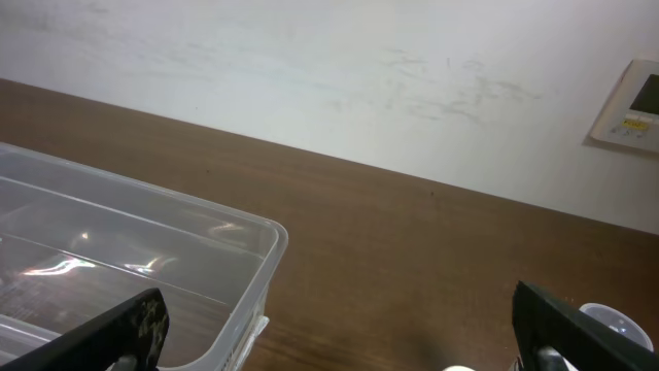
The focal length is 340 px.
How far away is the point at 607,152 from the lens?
0.55 meters

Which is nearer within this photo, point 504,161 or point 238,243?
point 238,243

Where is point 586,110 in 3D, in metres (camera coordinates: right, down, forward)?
(0.415, -0.118, 0.528)

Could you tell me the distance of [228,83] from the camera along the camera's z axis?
2.015 feet

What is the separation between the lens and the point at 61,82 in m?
0.67

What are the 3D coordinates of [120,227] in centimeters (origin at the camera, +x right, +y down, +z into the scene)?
(-17.8, 3.7, 28.8)

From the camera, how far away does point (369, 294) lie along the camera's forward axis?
348 millimetres

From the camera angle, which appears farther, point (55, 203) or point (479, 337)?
point (479, 337)

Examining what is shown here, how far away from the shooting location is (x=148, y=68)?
0.63 meters

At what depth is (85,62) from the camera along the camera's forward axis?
0.64 meters

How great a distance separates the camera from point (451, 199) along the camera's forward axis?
57.3 centimetres

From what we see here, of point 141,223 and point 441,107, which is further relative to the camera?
point 441,107

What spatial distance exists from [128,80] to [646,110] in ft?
2.92

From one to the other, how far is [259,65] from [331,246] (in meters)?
0.36

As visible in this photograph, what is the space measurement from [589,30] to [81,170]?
25.79 inches

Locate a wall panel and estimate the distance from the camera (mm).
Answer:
[629,106], 506 mm

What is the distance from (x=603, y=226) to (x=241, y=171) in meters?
0.64

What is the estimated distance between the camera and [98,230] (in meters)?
0.29
